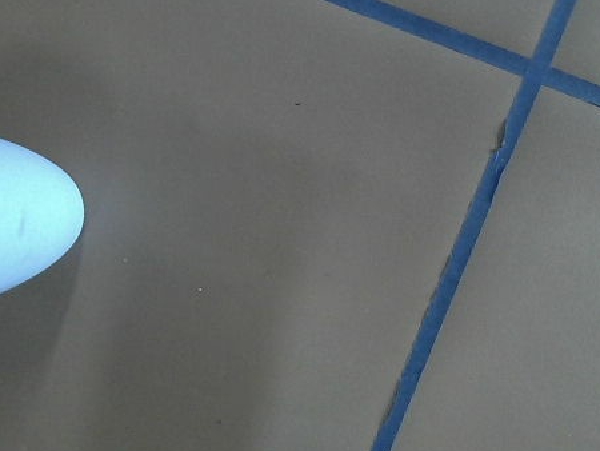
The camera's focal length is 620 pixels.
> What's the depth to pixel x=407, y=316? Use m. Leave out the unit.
0.324
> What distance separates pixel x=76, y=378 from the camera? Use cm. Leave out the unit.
34.1
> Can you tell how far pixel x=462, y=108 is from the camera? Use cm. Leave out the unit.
31.5
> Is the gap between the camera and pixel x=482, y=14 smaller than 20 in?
yes
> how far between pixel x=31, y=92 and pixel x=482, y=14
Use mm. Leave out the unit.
238
